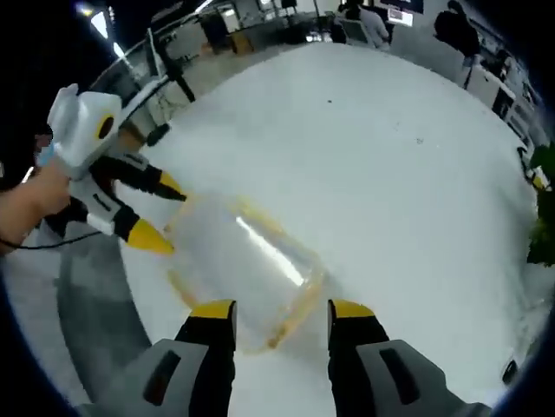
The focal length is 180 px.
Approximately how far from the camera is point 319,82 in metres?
0.397

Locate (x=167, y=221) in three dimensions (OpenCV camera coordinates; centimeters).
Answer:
(-21.5, 1.4, 30.4)

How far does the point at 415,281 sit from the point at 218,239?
0.275 meters

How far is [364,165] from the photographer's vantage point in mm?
254

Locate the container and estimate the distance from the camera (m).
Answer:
[238,265], 0.235 m

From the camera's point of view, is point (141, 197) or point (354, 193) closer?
point (354, 193)

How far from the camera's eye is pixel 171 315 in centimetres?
22.2

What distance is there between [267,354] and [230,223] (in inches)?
7.45

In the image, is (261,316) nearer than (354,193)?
Yes

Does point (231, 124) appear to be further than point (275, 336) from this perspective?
Yes

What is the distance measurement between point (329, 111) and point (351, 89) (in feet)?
0.412

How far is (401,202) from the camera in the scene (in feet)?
0.705

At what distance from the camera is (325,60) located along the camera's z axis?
48.2 cm

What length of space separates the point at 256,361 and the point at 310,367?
0.067 meters

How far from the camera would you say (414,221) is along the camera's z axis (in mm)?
200

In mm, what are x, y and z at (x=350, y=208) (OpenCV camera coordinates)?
(93, -7, 232)

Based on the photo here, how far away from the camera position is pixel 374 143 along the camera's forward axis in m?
0.268

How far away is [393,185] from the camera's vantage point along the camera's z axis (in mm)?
229
